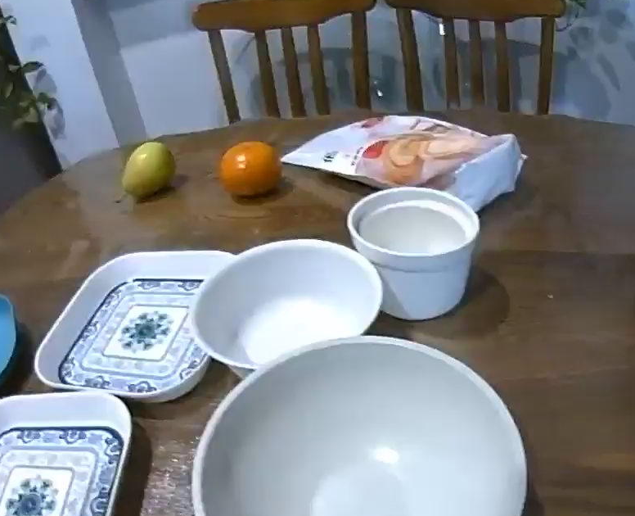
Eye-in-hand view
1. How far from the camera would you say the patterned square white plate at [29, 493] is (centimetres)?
25.3cm
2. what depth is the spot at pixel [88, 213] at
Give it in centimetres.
55.7cm
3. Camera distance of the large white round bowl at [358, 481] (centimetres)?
23.7cm
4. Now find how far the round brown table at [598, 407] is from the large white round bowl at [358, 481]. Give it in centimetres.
15.6cm
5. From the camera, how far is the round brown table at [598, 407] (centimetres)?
26.3cm
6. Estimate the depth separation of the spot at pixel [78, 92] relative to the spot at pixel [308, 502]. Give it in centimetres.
109.5cm
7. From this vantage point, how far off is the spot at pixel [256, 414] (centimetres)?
23.5cm
